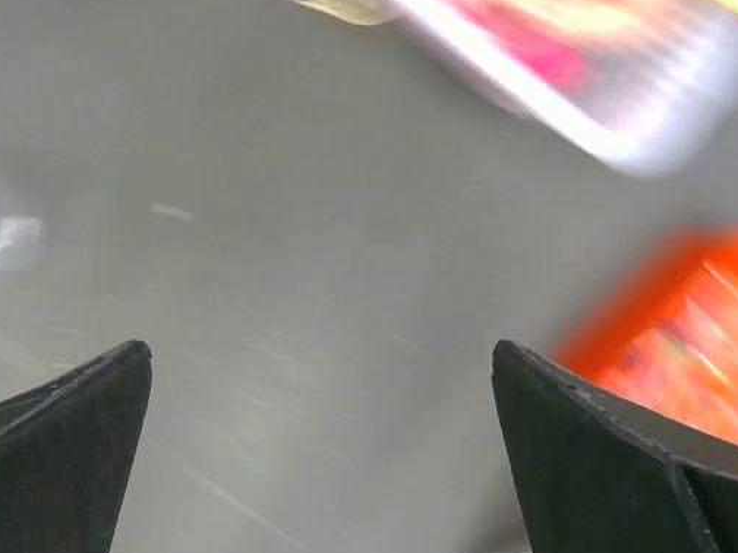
Operator: Can you measure point (347, 293) to point (337, 552), in cm?
Robot: 17.0 centimeters
Operator: Depth reading at point (333, 416), in cm?
Robot: 36.6 centimeters
Operator: How far away does point (501, 523) sit from the point where this was shot, in cm?
Robot: 40.4 centimeters
Operator: Tell me how far into the scene point (715, 487) sits, measured from the camera. Use cm.
Robot: 6.6 centimeters
Operator: What's the depth of point (574, 321) in this frame, in cm?
Robot: 40.8 centimeters
